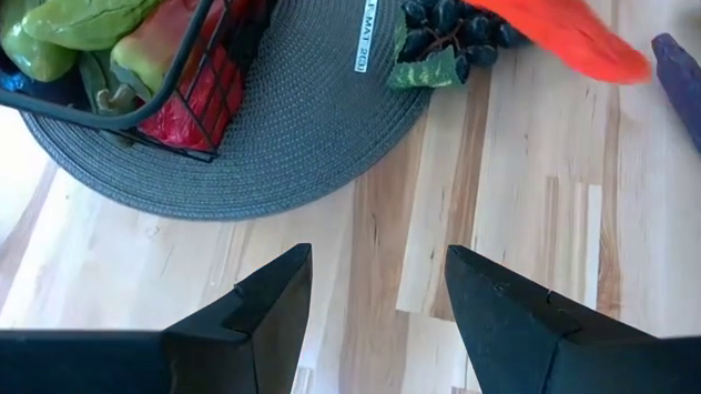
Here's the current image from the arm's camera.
Query: How far is the spot at (183, 26) from me, looking through this camera?
[A] 95 mm
[B] 187 mm
Result: B
Query: Straight-line distance, the spot at (432, 222) to the spot at (131, 179)?
[A] 220 mm
[B] 336 mm
Result: A
Query: What's the z-distance of the spot at (298, 367) from the camera?
[A] 57 mm
[B] 91 mm
[C] 145 mm
[D] 231 mm
Result: D
